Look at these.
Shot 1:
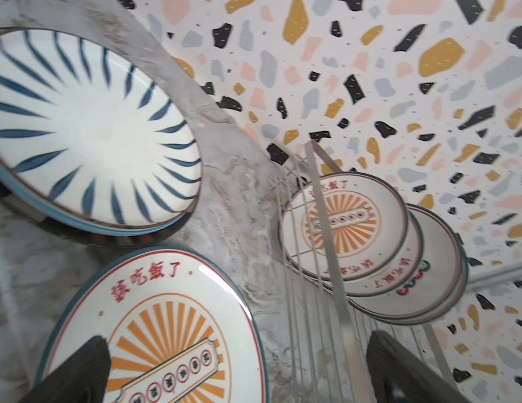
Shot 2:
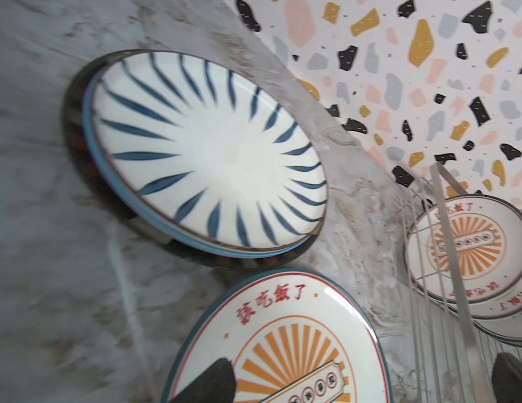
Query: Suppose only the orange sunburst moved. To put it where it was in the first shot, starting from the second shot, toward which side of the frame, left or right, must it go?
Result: left
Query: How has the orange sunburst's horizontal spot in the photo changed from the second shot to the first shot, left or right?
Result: left
